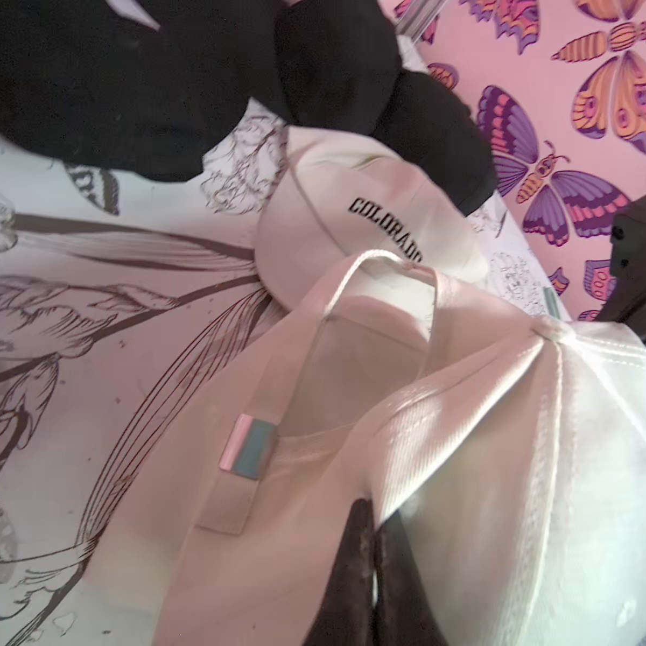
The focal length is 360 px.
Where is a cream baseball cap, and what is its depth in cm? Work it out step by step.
Position in the image: (352, 203)
Edges: (259, 222), (446, 196)
Apparent size = sqrt((446 - 259)**2 + (222 - 196)**2) = 189 px
Physical size ~ 17.2 cm
Distance from the camera = focal length * physical size / apparent size = 360 * 17.2 / 189 = 32.8 cm
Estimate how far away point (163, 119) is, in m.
0.223
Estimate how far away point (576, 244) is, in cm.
65.2
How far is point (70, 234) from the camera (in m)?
0.214
